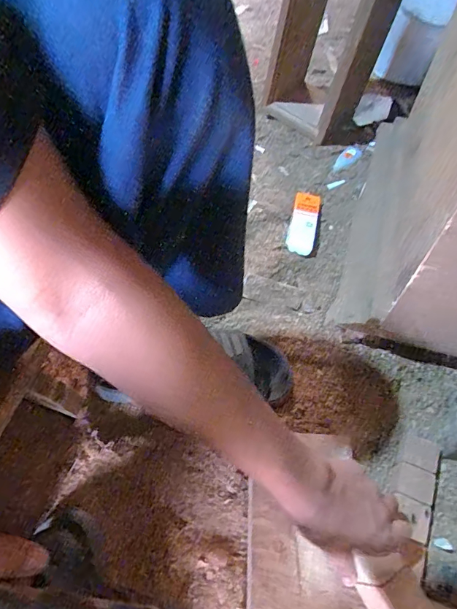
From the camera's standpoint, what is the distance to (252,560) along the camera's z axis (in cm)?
42.2

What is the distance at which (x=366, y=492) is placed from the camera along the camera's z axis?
36.1cm

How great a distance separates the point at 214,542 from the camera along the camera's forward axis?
0.478 metres

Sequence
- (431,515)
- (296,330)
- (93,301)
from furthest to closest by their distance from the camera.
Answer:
(296,330) → (431,515) → (93,301)

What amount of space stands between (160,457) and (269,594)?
0.618 feet

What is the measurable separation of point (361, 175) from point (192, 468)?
1.840 ft

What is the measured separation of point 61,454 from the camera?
0.516 m

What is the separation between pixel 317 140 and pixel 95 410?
0.618 metres

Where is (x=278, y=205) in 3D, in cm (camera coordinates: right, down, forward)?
(8.7, -17.3, 72.4)

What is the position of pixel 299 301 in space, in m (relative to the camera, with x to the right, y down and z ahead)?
(0.106, -0.004, 0.618)

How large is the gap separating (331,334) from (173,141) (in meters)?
0.403

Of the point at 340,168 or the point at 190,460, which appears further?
the point at 340,168

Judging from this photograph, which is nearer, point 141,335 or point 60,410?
point 141,335

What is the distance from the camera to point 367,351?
1.879ft

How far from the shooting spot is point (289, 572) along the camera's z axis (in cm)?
41.1

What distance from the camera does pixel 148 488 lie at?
0.500 m

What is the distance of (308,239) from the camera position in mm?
669

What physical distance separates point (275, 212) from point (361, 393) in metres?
0.336

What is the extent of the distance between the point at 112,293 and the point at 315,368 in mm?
408

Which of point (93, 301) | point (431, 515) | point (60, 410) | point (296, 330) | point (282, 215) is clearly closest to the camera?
point (93, 301)

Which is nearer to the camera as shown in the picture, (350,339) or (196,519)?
(196,519)

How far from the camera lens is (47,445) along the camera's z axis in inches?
20.48

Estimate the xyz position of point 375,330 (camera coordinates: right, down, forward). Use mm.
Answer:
(187, 33, 529)
